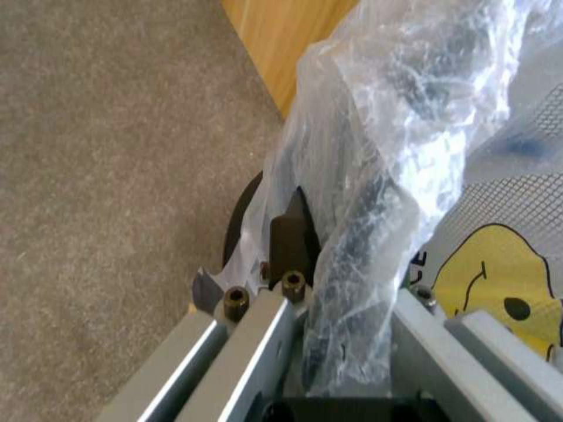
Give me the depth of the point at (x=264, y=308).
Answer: approximately 9 cm
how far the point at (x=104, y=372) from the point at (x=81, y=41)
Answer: approximately 32 cm
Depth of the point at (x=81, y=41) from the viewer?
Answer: approximately 38 cm
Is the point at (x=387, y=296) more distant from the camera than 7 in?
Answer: no
